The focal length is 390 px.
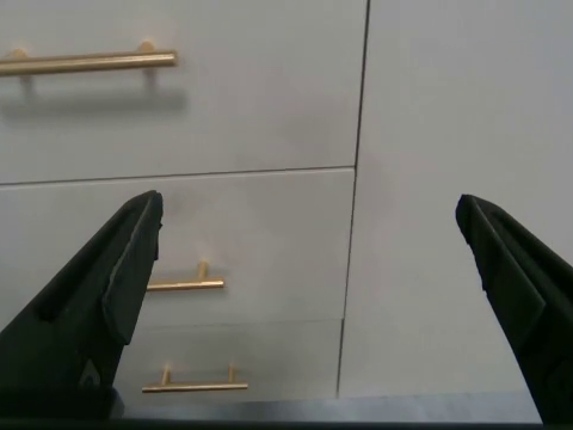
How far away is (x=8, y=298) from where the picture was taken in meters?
0.40

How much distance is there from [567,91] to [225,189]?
270 millimetres

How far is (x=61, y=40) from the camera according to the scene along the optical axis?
0.794ft

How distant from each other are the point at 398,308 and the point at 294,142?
25.8 cm

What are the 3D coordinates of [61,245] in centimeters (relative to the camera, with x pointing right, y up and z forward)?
(-20.8, -2.8, 35.6)

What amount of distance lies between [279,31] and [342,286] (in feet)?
0.87

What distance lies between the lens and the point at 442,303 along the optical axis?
455 mm

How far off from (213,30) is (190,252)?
20.3 centimetres

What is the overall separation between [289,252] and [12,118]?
0.812 ft

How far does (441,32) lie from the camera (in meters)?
0.25

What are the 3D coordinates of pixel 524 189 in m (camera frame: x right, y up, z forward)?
(0.212, 0.023, 0.346)

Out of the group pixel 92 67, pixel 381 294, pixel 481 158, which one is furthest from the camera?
pixel 381 294

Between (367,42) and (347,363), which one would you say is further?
(347,363)

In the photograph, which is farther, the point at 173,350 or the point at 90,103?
the point at 173,350

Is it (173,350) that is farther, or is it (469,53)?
(173,350)

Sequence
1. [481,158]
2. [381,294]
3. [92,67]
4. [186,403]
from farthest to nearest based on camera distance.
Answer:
[186,403] → [381,294] → [481,158] → [92,67]

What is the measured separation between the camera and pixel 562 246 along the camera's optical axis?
1.332ft

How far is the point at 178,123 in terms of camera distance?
11.17 inches

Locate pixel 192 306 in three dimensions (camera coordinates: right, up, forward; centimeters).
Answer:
(-10.3, -10.1, 42.6)

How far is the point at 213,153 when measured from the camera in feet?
0.99

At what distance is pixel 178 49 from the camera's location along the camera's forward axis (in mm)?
250

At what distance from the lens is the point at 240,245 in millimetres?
368
